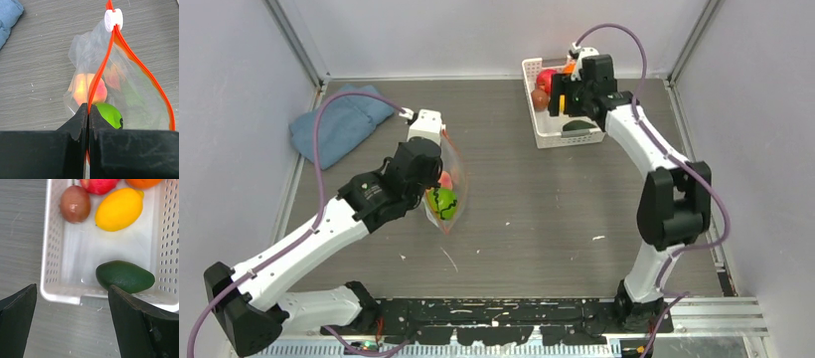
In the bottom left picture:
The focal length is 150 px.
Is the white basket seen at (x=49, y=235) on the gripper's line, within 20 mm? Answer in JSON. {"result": false}
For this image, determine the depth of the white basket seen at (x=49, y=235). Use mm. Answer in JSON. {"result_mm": 243}
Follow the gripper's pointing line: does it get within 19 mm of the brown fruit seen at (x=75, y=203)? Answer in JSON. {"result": true}
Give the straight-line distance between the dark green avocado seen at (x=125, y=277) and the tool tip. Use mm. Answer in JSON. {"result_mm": 117}
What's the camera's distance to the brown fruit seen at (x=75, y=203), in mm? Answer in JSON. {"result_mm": 252}
